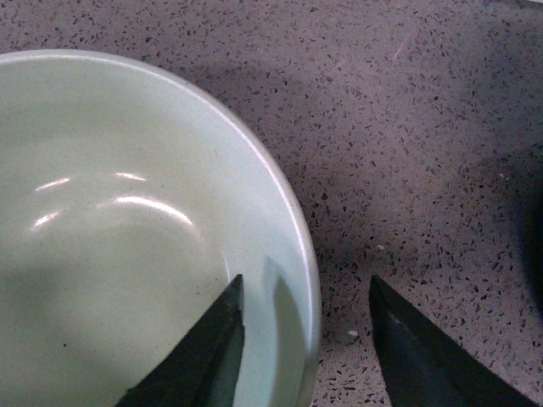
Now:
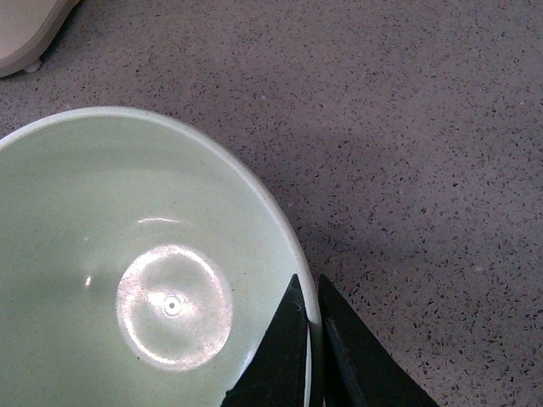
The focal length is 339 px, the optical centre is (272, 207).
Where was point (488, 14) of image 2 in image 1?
out of view
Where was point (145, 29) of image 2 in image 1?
out of view
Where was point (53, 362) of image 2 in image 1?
out of view
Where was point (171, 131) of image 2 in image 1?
moved
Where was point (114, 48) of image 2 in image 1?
out of view
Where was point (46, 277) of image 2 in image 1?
out of view
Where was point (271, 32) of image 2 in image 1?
out of view
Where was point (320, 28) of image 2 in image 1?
out of view
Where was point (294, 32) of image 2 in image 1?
out of view
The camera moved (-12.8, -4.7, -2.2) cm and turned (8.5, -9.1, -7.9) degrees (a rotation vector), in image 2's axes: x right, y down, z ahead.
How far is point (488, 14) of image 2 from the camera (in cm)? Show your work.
Match in image 1: out of view, so can't triangulate
Depth ≈ 22.8 cm
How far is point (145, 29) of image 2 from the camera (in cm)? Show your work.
Match in image 1: out of view, so can't triangulate
Depth ≈ 24.9 cm
